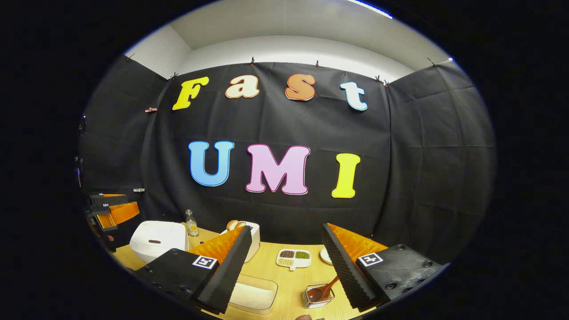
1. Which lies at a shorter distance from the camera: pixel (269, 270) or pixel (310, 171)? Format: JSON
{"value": "pixel (269, 270)"}
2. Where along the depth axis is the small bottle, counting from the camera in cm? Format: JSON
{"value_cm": 58}
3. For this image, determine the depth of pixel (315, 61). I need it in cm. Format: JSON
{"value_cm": 84}
